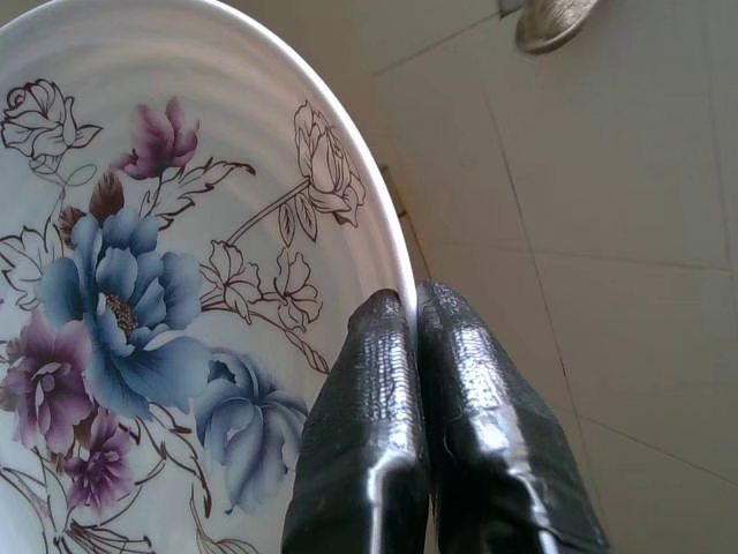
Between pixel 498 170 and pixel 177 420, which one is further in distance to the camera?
pixel 498 170

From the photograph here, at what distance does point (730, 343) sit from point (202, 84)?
17.07 inches

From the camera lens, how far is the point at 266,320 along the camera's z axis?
13.3cm

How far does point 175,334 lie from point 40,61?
3.58 inches

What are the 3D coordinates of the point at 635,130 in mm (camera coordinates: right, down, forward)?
(202, -104, 351)

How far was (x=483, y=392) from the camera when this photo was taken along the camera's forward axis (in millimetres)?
63

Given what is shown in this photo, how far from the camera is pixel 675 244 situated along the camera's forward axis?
371 mm

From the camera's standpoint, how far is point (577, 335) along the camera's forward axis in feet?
1.717

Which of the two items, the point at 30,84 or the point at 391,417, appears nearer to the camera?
the point at 391,417

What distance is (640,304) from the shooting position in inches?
16.84

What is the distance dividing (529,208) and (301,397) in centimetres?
41.6

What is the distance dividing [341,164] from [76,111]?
9.8 cm

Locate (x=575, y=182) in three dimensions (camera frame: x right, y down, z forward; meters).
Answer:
(0.187, -0.078, 0.420)

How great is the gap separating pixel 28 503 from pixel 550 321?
51.4cm

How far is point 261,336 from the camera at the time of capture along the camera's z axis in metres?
0.134

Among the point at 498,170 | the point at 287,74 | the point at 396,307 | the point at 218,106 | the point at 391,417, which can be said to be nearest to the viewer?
the point at 391,417

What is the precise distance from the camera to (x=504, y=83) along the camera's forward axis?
43.1 centimetres

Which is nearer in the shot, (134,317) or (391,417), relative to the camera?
(391,417)

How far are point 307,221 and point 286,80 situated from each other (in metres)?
0.035

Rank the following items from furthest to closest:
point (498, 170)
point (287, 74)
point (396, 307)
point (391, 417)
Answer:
1. point (498, 170)
2. point (287, 74)
3. point (396, 307)
4. point (391, 417)

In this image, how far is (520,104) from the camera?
0.426 meters

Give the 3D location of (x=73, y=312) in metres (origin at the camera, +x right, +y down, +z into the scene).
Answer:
(-0.097, 0.014, 0.153)

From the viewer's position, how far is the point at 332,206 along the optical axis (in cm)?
11.6
